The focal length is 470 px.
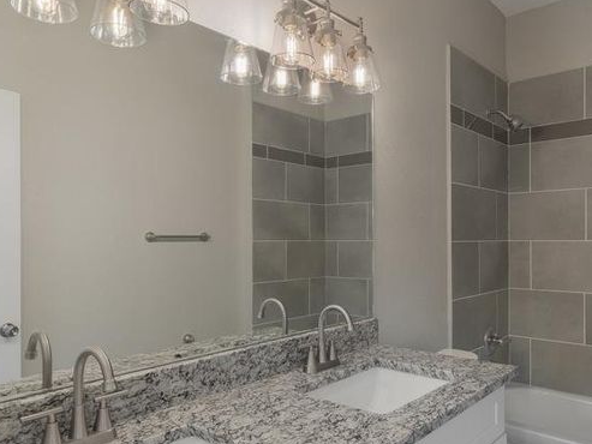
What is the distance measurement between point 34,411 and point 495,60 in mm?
2705

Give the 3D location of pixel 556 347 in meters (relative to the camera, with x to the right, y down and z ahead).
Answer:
(1.46, 0.70, 2.47)

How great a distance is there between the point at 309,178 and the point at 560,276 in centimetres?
172

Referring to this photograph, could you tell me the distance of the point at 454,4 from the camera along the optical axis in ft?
7.58

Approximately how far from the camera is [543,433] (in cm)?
189

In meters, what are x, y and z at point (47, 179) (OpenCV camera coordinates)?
(-0.51, -0.09, 1.01)

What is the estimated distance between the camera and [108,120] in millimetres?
1114

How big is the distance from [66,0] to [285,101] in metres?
0.68

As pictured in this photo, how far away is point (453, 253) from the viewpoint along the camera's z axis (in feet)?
7.15

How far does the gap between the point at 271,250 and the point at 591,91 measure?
2046 mm

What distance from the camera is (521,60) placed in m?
2.69

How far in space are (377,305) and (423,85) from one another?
1018 millimetres

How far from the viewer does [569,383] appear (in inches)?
95.0

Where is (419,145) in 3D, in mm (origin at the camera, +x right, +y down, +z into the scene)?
(561, -338, 2051)

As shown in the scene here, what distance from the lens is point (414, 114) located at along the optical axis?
2033mm

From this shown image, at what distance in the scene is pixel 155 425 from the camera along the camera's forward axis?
102cm

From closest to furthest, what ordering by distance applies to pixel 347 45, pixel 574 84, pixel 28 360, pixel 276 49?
pixel 28 360
pixel 276 49
pixel 347 45
pixel 574 84

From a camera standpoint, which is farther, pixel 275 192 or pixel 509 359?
pixel 509 359

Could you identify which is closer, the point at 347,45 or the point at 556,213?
the point at 347,45

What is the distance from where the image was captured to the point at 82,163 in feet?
3.50

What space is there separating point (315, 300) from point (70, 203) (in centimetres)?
86

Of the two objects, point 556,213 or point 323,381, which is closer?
point 323,381

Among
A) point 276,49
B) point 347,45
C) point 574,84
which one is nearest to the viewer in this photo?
point 276,49
